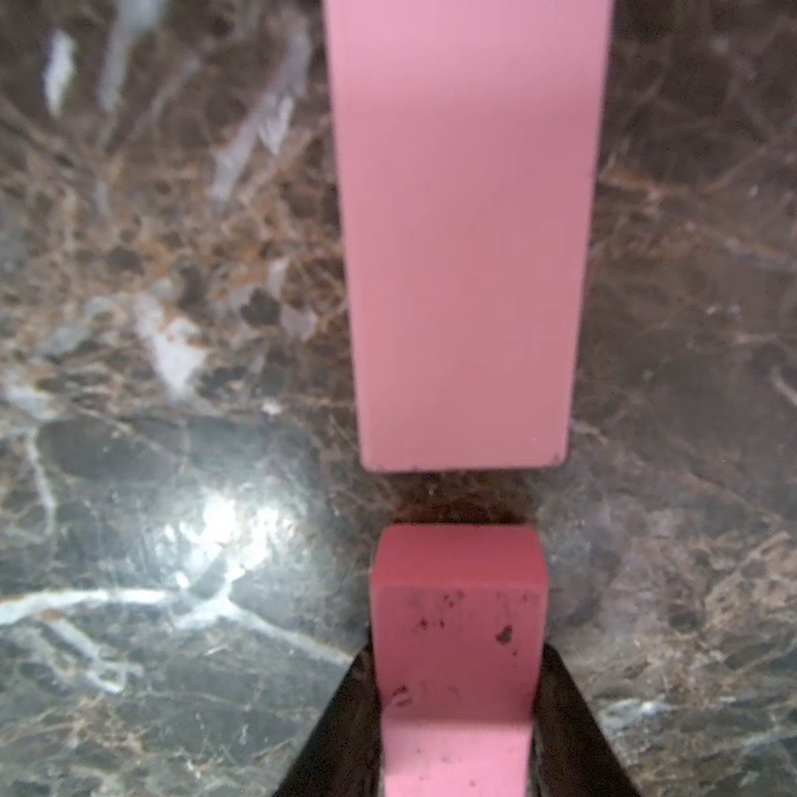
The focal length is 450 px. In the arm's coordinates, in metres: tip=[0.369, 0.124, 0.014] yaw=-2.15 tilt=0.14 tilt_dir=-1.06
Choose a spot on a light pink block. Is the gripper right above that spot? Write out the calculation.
Light pink block: pixel (458, 606)
Spot straight below the gripper: (454, 664)
Error right in the picture ≈ 0.000 m
Error up in the picture ≈ 0.027 m
Picture right, in the arm's axes = (cos(yaw), sin(yaw)) = (cos(-2.15), sin(-2.15)) = (-0.547, -0.837)
Picture up, in the arm's axes = (-sin(yaw), cos(yaw)) = (0.837, -0.547)
Move = error right × picture right + error up × picture up = 0.000 × (-0.547, -0.837) + 0.027 × (0.837, -0.547) = (0.023, -0.015) m
Target = tip + move = (0.369, 0.124) + (0.023, -0.015) = (0.392, 0.109) m
Length of the move = √(0.023² + (-0.015)²) = 0.027 m
Lined up (within 0.02 m)? 0.027 ≥ 0.02, so no
